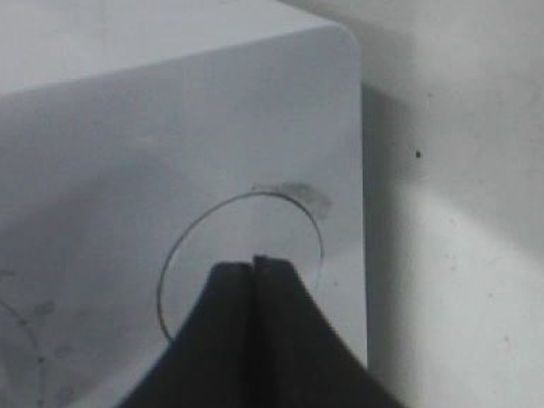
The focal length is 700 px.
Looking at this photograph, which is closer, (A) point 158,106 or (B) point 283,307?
(B) point 283,307

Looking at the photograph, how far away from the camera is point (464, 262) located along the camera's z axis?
0.496 feet

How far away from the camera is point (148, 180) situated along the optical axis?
0.12m

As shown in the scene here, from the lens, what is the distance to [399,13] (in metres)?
0.15

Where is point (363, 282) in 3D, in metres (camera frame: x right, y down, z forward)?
(0.021, 0.017, 0.162)

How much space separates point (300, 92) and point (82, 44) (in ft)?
0.14

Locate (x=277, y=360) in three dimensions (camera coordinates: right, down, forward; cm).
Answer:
(0.1, 1.9, 8.7)

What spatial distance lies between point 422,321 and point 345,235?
0.111 feet

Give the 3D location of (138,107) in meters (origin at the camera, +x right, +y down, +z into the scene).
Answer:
(-0.023, -0.017, 0.119)

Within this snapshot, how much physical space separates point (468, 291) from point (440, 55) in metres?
0.05

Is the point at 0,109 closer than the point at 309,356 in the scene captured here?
No

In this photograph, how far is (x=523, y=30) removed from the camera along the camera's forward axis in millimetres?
119

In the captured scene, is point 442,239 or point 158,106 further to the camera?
point 442,239

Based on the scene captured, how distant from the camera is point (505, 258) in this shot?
14.0 centimetres

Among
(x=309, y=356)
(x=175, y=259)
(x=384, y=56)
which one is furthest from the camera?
(x=384, y=56)

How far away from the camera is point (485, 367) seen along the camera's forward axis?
15.6 cm

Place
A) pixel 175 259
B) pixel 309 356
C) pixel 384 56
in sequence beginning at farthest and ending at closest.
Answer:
pixel 384 56
pixel 175 259
pixel 309 356

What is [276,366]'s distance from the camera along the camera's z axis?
0.09m

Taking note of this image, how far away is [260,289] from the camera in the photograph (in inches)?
4.14

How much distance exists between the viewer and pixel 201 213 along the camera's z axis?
133 millimetres

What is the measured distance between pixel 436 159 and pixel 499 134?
20 mm

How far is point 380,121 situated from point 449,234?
0.03m

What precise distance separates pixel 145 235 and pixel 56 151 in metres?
0.02
